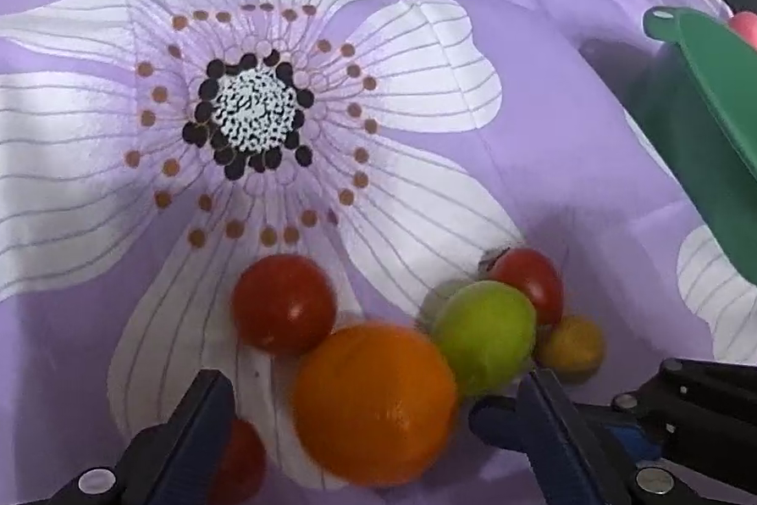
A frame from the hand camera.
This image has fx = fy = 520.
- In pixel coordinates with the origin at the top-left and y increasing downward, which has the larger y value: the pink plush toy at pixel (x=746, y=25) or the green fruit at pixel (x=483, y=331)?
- The green fruit.
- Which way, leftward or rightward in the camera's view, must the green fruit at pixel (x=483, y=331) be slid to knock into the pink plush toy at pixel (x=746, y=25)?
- Rightward.
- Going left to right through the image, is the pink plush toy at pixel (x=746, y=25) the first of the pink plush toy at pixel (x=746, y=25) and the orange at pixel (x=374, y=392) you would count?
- No.
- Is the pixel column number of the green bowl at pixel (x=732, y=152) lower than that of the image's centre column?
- No.
